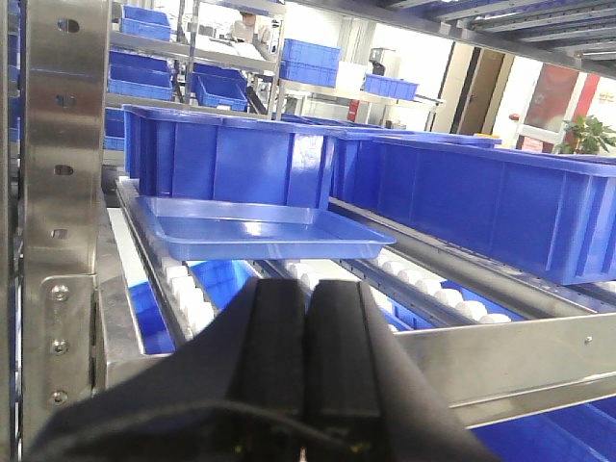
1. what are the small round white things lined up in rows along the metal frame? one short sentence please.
they're rollers that the bins can slide along.
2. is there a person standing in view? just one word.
no
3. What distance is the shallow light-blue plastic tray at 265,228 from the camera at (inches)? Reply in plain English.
Depth: 29 inches.
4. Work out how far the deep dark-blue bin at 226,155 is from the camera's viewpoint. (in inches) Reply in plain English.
Depth: 31 inches.
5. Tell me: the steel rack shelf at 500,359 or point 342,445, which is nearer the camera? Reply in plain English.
Closer: point 342,445
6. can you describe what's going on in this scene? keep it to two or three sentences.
a dark gripper reaches in from the bottom of the view towards a metal rack with rows of white rollers. blue plastic bins and a shallower blue tray sit on the rack, with more blue containers on shelves behind. a leafy plant and a bit of red and white show in the background on the right.
